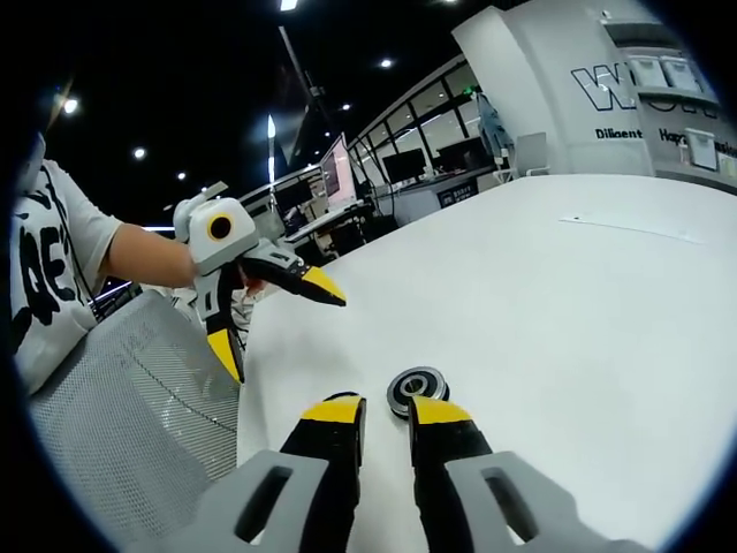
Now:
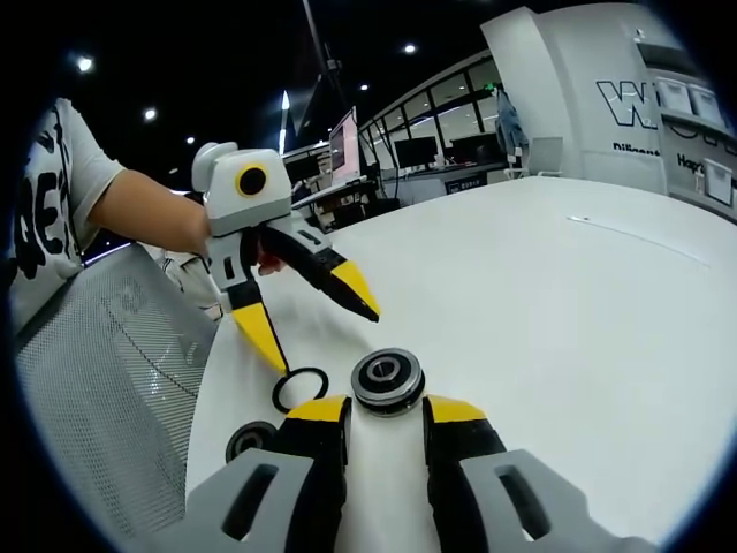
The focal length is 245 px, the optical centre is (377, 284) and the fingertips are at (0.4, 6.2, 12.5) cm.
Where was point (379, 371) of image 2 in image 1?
[410, 387]
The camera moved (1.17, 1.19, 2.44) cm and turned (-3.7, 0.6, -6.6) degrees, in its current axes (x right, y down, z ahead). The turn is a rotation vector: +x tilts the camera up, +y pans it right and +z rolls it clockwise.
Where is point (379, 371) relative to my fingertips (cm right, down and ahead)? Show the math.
Match in image 1: (410, 387)
Lens distortion: too large to triangulate
Estimated depth ≈ 13.7 cm
Right of the camera ≈ 0.1 cm
Down from the camera ≈ 5.1 cm
From the fingertips = (right, down, depth) − fingertips = (0.1, 5.1, 13.7) − (0.4, 6.2, 12.5) = (-0.3, -1.1, 1.2) cm
Between the fingers? maybe
